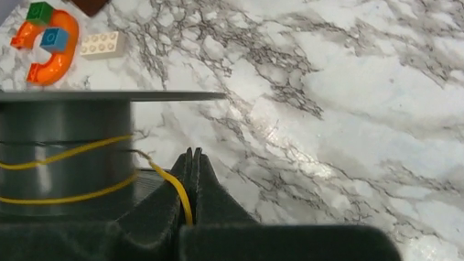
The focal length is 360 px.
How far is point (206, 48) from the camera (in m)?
0.47
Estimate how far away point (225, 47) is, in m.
0.46
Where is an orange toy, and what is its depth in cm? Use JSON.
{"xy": [70, 38], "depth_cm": 55.2}
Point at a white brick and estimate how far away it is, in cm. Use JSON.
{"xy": [102, 43], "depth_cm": 51.4}
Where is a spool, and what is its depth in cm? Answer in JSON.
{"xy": [65, 153], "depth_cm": 19.3}
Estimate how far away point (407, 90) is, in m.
0.37
